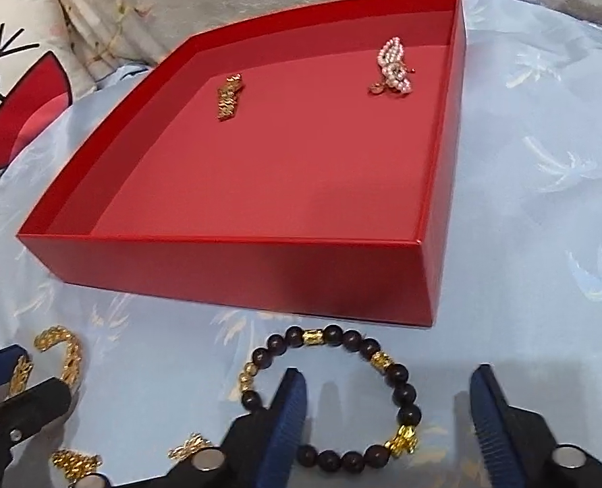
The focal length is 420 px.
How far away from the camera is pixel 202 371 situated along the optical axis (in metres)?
0.169

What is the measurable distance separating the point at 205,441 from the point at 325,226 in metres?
0.111

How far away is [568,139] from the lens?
0.194m

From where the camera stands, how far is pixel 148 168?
0.299m

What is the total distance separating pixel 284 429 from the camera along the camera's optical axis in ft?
0.314

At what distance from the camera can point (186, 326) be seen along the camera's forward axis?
0.618 feet

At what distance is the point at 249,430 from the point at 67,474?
127 mm

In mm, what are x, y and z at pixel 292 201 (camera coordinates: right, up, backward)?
(-5, 22, -219)

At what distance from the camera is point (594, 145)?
7.29 inches

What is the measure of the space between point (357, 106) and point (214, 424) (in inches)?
8.00

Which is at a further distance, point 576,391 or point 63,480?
point 63,480

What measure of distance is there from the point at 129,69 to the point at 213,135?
362mm

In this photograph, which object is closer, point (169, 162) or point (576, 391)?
point (576, 391)

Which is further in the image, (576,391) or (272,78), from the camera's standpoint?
(272,78)

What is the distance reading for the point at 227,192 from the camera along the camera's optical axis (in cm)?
24.4

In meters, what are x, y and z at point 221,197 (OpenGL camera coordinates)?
(-0.047, 0.028, -0.243)

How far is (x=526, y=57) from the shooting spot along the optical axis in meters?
0.241

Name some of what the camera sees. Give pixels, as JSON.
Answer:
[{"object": "dark beaded bracelet", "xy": [367, 410]}]
